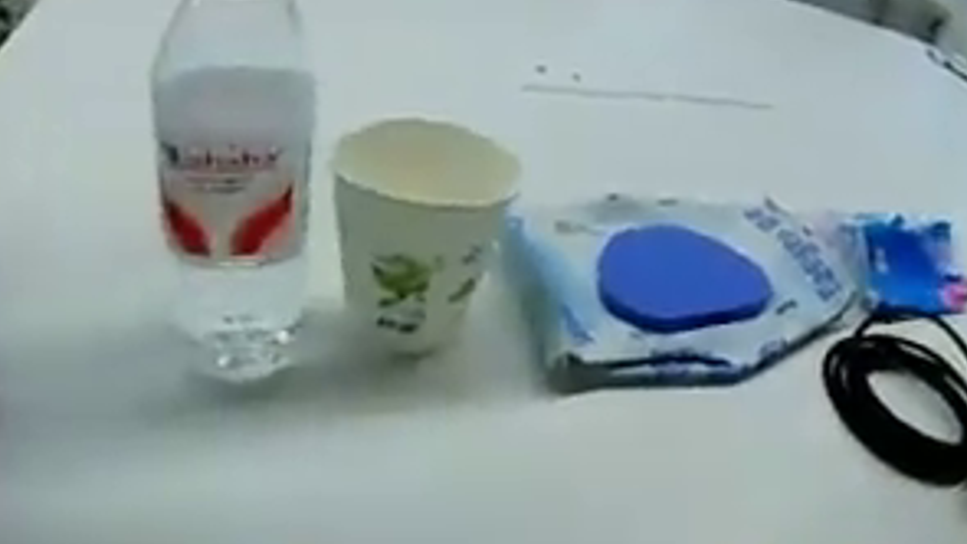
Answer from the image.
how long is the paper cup roughly 3.6 inches
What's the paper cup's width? roughly 2.5 inches
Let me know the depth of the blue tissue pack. roughly 17.4 inches
